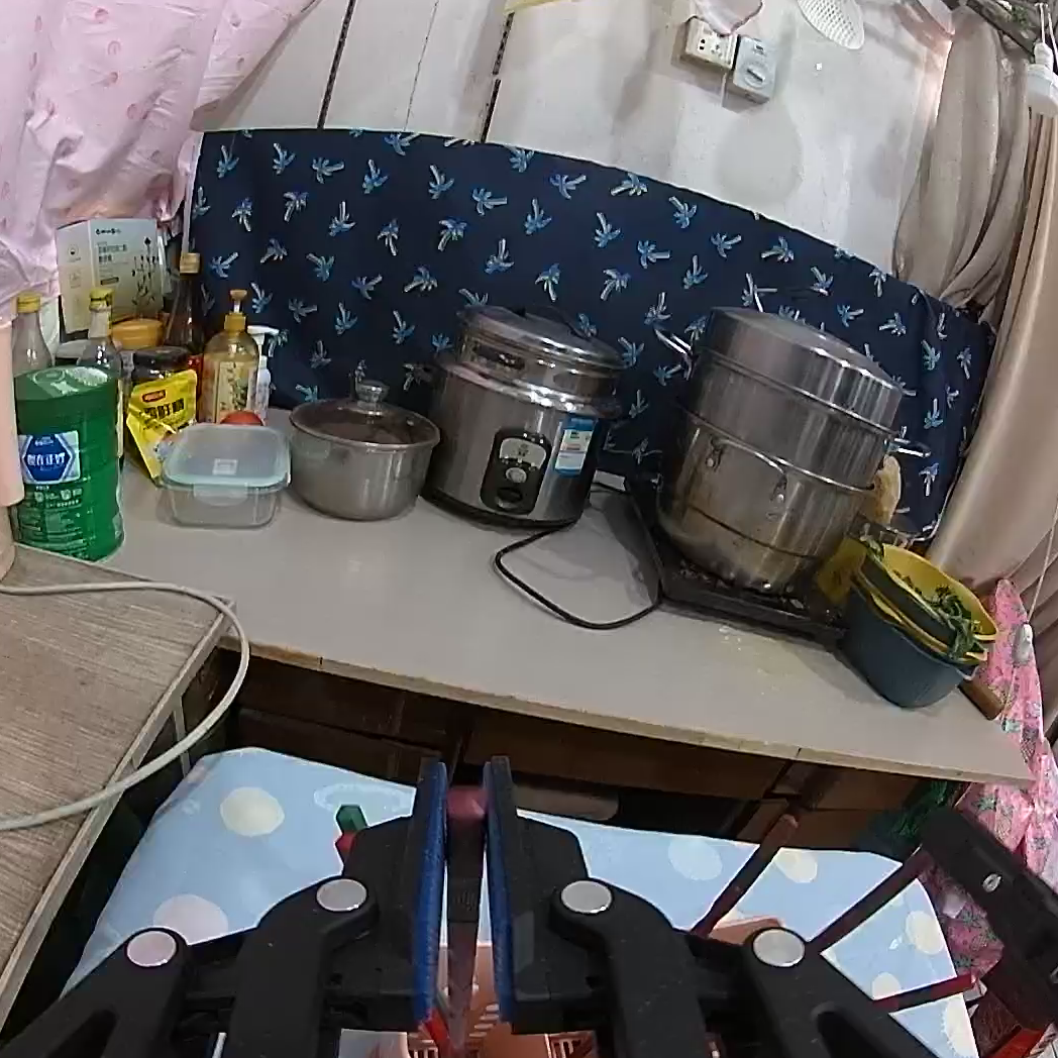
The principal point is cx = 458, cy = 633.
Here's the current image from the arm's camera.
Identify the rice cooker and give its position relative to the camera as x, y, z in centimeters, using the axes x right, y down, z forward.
(6.6, -22.6, 71.9)

